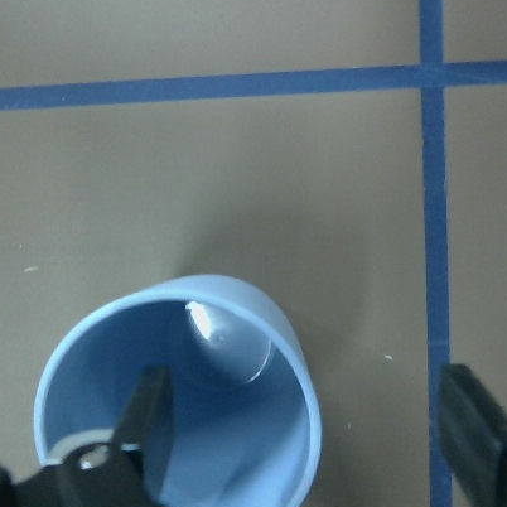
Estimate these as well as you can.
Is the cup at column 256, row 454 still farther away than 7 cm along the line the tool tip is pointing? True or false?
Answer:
False
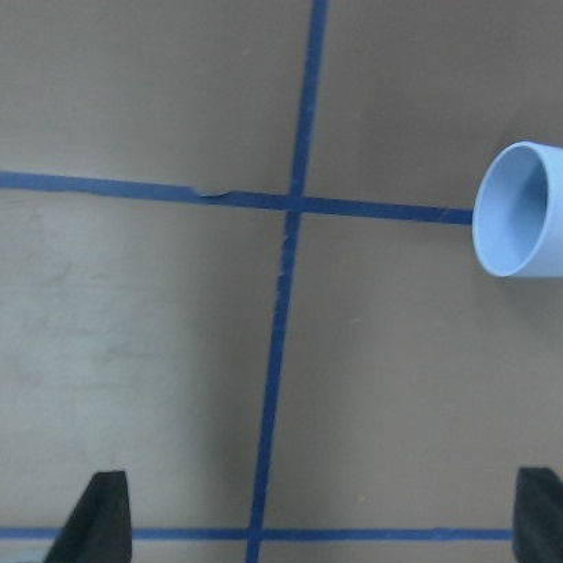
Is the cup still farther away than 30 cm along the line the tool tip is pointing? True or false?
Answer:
False
